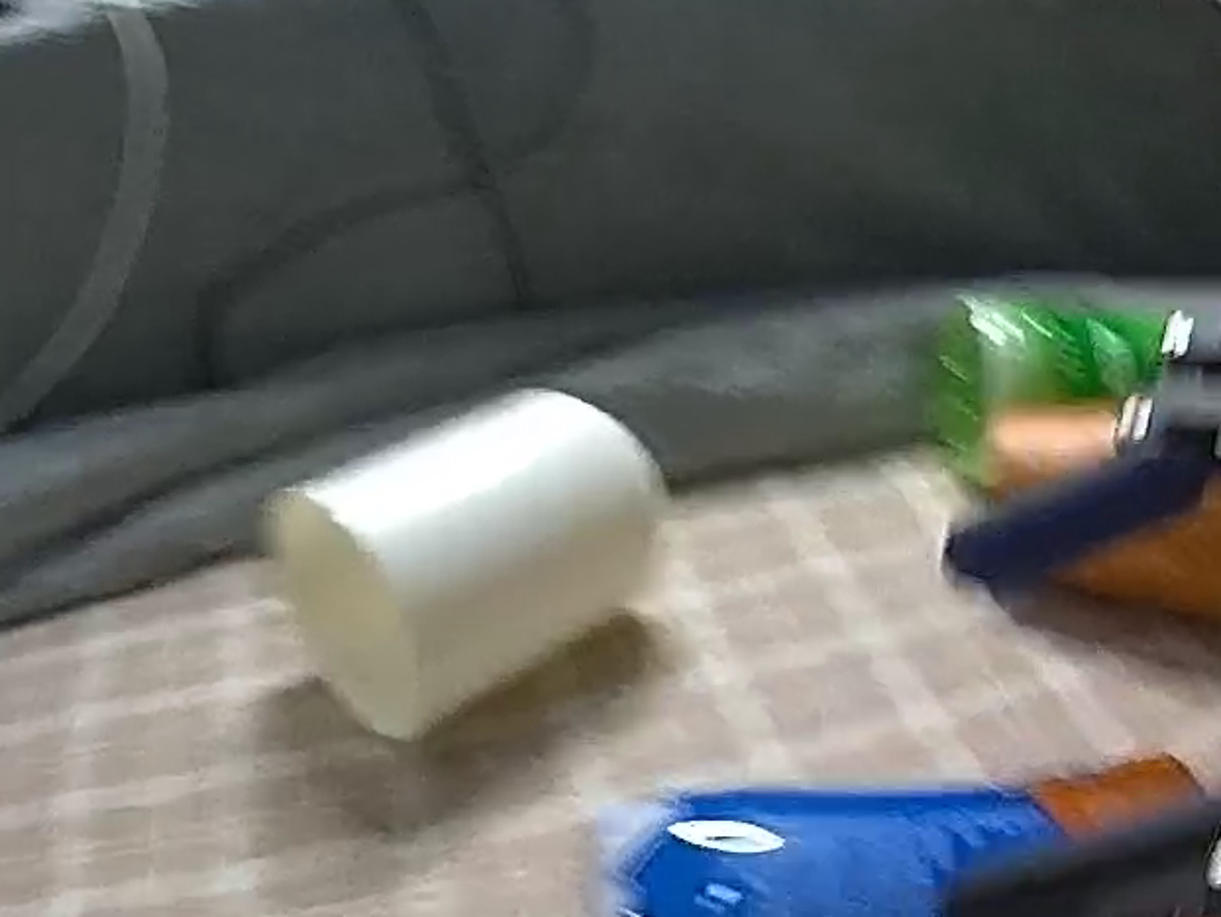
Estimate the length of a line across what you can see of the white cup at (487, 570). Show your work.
Physical size ~ 7.1 cm
Opposite edges: (428, 430), (528, 666)
Size in the image = sqrt((528 - 428)**2 + (666 - 430)**2) = 256 px
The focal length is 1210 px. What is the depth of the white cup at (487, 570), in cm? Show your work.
Distance from the camera = focal length * physical size / size in the image = 1210 * 7.1 / 256 = 33.6 cm
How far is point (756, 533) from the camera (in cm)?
41.7
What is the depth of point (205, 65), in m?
0.373
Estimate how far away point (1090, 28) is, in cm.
41.6
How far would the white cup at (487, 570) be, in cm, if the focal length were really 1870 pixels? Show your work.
Distance from the camera = focal length * physical size / size in the image = 1870 * 7.1 / 256 = 51.9 cm
